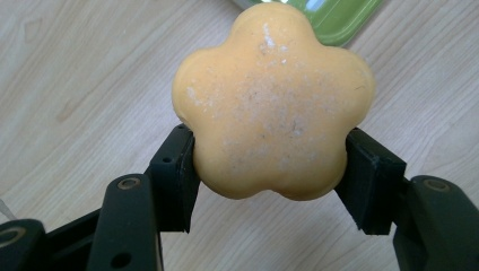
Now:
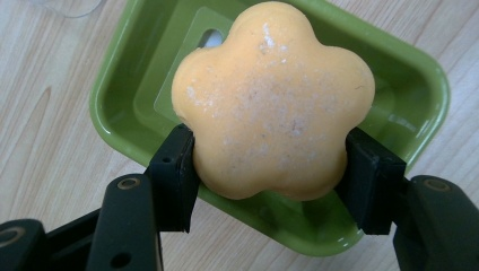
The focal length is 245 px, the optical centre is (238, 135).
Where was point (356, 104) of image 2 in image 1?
moved
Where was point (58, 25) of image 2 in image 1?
out of view
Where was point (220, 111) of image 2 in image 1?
moved
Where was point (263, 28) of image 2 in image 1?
moved
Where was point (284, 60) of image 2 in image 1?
moved
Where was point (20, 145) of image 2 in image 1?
out of view
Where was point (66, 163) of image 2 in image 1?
out of view
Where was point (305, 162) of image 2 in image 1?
moved
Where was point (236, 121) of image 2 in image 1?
moved
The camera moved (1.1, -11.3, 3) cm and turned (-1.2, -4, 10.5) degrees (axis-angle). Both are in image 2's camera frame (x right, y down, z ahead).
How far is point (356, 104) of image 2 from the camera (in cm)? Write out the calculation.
In image 1: it moved, so can't triangulate
Depth by eye ≈ 7.6 cm
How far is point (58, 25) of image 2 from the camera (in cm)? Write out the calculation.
In image 1: out of view, so can't triangulate
Depth by eye ≈ 13.8 cm
